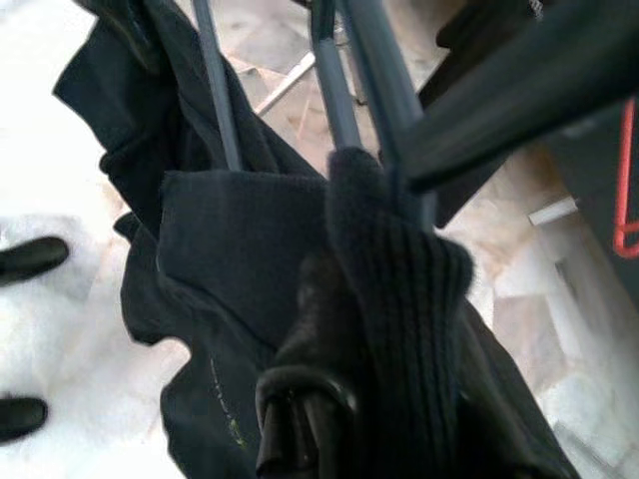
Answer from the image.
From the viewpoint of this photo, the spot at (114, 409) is 72.6 cm away.
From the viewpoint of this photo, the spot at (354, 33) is 8.7 cm away.
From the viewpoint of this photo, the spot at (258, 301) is 12.4 cm away.
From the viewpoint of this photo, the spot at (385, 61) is 8.4 cm away.
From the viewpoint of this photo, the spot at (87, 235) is 81.7 cm away.
